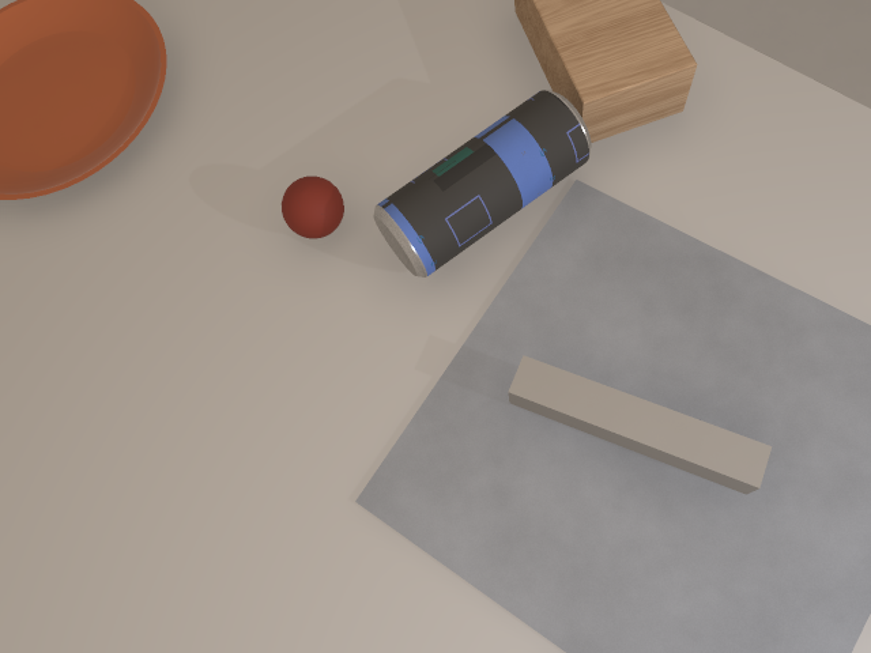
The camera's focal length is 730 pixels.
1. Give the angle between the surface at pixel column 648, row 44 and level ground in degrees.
0
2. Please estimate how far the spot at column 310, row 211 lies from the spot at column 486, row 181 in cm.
11
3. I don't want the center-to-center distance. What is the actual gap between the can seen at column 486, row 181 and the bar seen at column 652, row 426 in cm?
8
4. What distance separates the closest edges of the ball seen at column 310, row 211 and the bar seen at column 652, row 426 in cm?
15
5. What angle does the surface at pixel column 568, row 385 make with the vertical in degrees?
90
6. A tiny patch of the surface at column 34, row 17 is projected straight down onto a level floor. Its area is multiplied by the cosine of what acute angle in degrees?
26
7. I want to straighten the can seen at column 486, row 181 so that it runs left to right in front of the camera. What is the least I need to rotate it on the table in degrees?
36
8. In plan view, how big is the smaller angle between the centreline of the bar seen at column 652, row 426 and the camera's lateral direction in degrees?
24
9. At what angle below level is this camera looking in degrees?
68
